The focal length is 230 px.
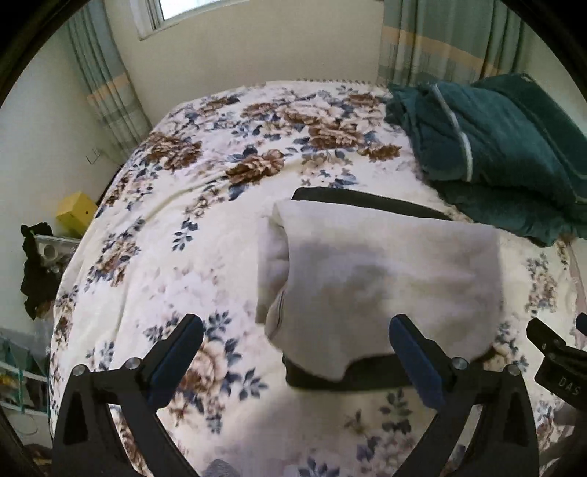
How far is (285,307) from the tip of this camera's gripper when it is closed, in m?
0.053

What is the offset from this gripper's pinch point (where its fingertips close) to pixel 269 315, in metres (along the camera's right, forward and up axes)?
(-0.023, 0.058, -0.021)

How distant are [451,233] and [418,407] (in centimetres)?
26.8

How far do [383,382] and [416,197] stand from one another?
0.382 meters

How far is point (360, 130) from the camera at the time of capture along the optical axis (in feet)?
1.815

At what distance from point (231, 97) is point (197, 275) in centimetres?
78.5

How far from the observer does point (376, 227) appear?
0.235 metres

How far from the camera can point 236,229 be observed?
1.395 feet

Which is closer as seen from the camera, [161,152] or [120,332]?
[120,332]

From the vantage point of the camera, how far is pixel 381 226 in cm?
23.7

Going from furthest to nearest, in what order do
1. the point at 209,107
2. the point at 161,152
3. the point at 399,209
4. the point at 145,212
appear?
1. the point at 209,107
2. the point at 161,152
3. the point at 145,212
4. the point at 399,209

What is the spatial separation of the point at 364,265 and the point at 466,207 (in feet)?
1.272

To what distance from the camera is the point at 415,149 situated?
0.482 metres

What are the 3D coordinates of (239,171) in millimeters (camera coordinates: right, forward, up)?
(-137, 504, 187)

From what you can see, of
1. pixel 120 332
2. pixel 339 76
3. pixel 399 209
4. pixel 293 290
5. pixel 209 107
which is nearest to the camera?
pixel 293 290

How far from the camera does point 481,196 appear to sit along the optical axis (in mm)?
369

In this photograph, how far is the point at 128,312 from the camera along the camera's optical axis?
1.155ft

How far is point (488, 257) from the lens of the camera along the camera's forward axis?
7.80 inches

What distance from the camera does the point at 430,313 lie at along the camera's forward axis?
0.659 feet

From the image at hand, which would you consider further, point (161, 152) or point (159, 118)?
point (159, 118)

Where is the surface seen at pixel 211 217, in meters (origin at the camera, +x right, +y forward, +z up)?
(-0.177, 0.446, 0.069)

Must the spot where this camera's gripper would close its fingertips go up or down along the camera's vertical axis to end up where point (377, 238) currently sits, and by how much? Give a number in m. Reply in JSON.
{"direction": "up", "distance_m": 0.047}

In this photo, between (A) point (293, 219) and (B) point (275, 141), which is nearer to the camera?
(A) point (293, 219)

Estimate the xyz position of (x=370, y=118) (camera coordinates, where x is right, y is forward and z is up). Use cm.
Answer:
(22.6, 58.5, 40.5)

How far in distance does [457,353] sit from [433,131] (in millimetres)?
470

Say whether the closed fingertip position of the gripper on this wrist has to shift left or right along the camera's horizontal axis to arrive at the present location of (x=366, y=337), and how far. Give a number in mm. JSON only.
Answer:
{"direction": "right", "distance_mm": 69}

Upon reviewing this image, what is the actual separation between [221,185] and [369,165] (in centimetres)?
34.8
